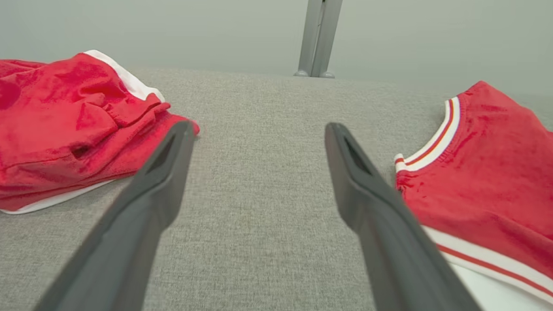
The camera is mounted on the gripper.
How far is the point at (x=224, y=260) from me, looking through this camera? I need it in millimeters. Roughly is fine. Answer: 211mm
How far is the point at (x=278, y=195) from me, looking through this camera? I need it in millimeters. Roughly is fine. Answer: 256mm
How far is the point at (x=123, y=268) from me, looking through this camera? I need it in millimeters. Roughly is fine. Answer: 64mm
How far is the point at (x=161, y=82) from me, looking through this camera? I need it in millimeters. Roughly is fine. Answer: 391mm
How far is the point at (x=422, y=245) from me, looking through this camera? I need it in millimeters. Roughly is fine. Answer: 70mm
How far is the point at (x=159, y=55) from me, looking through this camera? I need it in millimeters. Roughly is fine. Answer: 704mm
i need the depth for the point at (x=344, y=100)
I need it in millimeters. Roughly is fine. Answer: 394mm
distance from the point at (x=161, y=82) to the point at (x=422, y=245)? I need it in millimeters. Roughly is fine. Answer: 384mm
